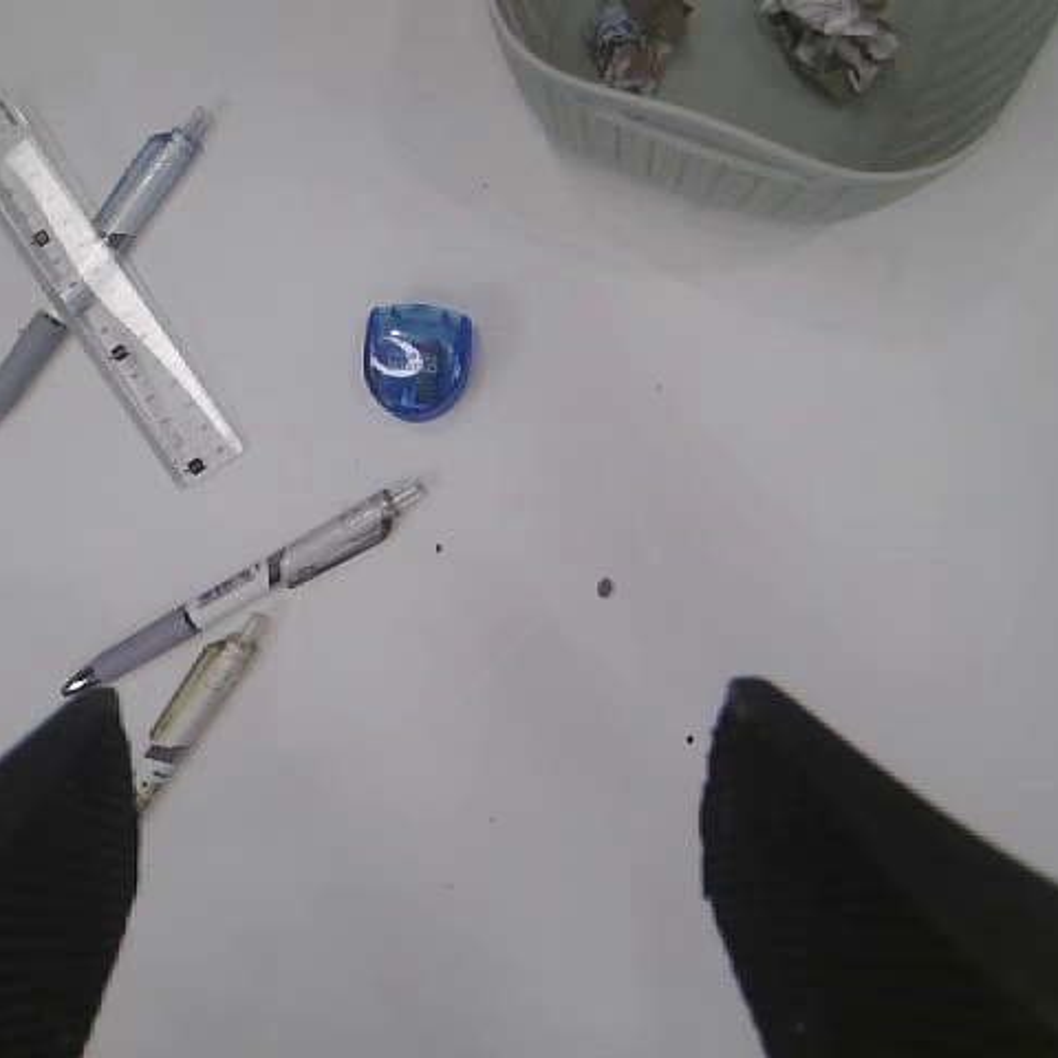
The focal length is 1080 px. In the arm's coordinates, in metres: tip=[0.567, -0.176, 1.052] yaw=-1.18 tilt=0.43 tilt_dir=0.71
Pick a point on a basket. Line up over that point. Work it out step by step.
Basket: pixel (735, 133)
Spot straight below the gripper: (503, 546)
Error right in the image ≈ 0.063 m
Error up in the image ≈ 0.114 m
Image right, in the arm's axes = (cos(yaw), sin(yaw)) = (cos(-1.18), sin(-1.18)) = (0.381, -0.925)
Image up, in the arm's axes = (-sin(yaw), cos(yaw)) = (0.925, 0.381)
Move = error right × image right + error up × image up = 0.063 × (0.381, -0.925) + 0.114 × (0.925, 0.381) = (0.129, -0.015) m
Goal = tip + move = (0.567, -0.176) + (0.129, -0.015) = (0.696, -0.191) m
Distance to move = √(0.129² + (-0.015)²) = 0.130 m
Lined up before the move (within 0.02 m)? 0.130 ≥ 0.02, so no
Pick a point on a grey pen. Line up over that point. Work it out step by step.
Grey pen: pixel (366, 523)
Spot straight below the gripper: (503, 546)
Error right in the image ≈ -0.048 m
Error up in the image ≈ 0.009 m
Image right, in the arm's axes = (cos(yaw), sin(yaw)) = (cos(-1.18), sin(-1.18)) = (0.381, -0.925)
Image up, in the arm's axes = (-sin(yaw), cos(yaw)) = (0.925, 0.381)
Move = error right × image right + error up × image up = -0.048 × (0.381, -0.925) + 0.009 × (0.925, 0.381) = (-0.010, 0.048) m
Goal = tip + move = (0.567, -0.176) + (-0.010, 0.048) = (0.557, -0.128) m
Distance to move = √((-0.010)² + 0.048²) = 0.049 m
Lined up before the move (within 0.02 m)? 0.049 ≥ 0.02, so no
